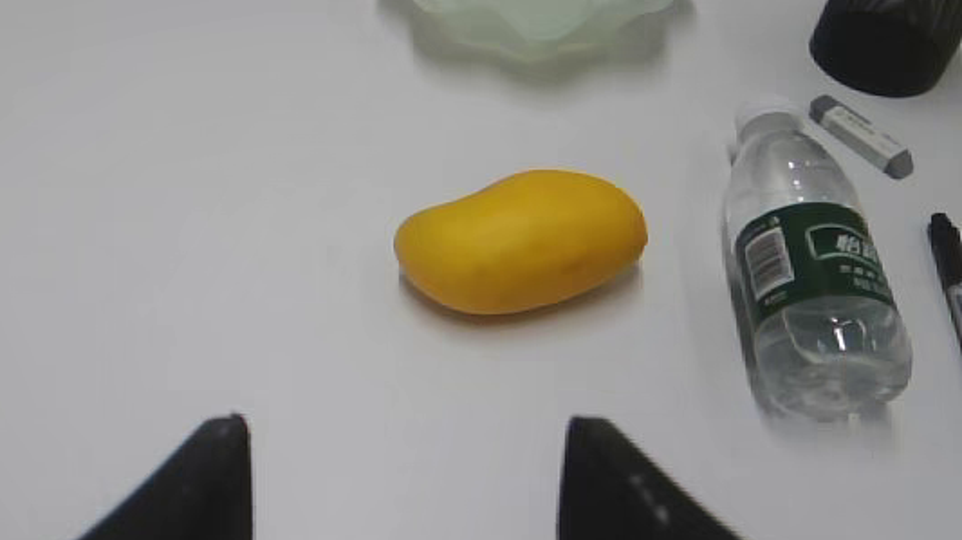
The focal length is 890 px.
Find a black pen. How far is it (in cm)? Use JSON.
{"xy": [944, 237], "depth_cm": 45.2}
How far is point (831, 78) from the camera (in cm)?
55.0
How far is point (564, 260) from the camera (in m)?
0.40
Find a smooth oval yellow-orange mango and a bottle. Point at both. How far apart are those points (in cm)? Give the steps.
Smooth oval yellow-orange mango: pixel (542, 237), depth: about 39.8 cm
Bottle: pixel (831, 345), depth: about 36.6 cm
Gap across the image: about 12.1 cm
Depth gap = 39.8 - 36.6 = 3.2 cm
Distance = sqrt(gap across the image^2 + depth gap^2) = sqrt(12.1^2 + 3.2^2) = 12.5 cm
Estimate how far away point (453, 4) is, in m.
0.60
